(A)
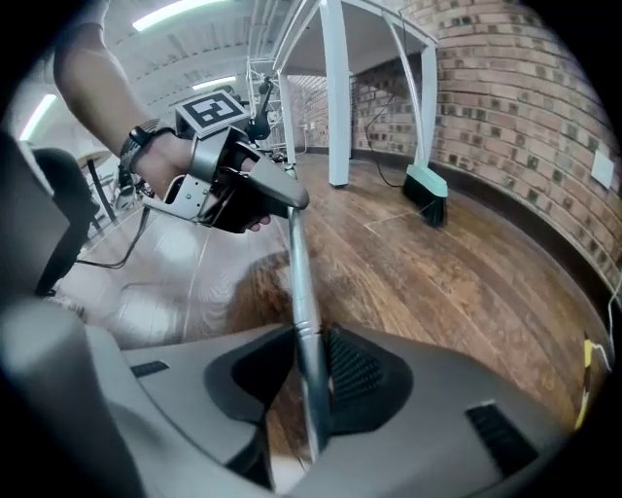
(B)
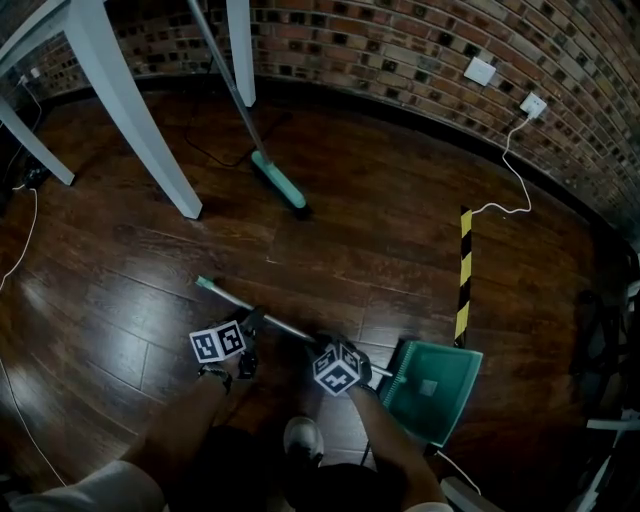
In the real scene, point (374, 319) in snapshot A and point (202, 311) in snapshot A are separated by 0.23 m, point to point.
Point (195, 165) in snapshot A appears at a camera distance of 0.11 m.
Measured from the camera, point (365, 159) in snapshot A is 0.97 m away.
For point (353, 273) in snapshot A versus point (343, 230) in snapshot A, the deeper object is point (343, 230) in snapshot A.
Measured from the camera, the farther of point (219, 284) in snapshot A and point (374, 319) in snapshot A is point (219, 284) in snapshot A.
